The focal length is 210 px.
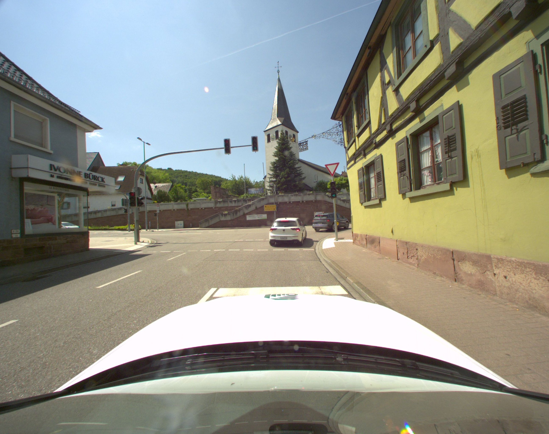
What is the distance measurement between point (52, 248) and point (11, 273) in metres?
2.94

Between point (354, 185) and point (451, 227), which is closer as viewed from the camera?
point (451, 227)

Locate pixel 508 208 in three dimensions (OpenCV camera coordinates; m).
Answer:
(3.32, -0.10, 2.97)

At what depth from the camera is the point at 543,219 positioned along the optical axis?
8.42 ft

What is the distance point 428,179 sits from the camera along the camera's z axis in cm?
481

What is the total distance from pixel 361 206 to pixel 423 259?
12.8 feet

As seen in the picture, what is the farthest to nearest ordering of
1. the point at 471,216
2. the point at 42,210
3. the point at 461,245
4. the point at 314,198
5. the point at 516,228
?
the point at 314,198
the point at 42,210
the point at 461,245
the point at 471,216
the point at 516,228

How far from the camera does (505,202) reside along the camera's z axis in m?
2.98

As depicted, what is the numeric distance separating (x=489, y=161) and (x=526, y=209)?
0.87 m

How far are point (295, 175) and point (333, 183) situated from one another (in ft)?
25.0

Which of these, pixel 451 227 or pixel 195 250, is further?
pixel 195 250

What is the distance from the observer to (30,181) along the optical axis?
26.4 ft

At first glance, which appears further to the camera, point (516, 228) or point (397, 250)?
point (397, 250)

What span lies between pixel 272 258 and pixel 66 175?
9559 mm

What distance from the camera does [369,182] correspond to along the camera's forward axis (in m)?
7.91

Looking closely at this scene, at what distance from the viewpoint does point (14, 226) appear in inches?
293

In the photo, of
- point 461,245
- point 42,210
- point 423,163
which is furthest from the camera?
point 42,210

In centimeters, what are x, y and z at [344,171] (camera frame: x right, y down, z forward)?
(361, -236, 1122)

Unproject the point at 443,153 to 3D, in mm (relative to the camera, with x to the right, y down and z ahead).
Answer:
(3178, -1177, 3952)

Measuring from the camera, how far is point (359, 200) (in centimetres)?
863

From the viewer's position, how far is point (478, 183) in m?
3.37

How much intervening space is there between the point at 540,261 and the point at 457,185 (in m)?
1.61

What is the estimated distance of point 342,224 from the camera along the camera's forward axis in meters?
19.0
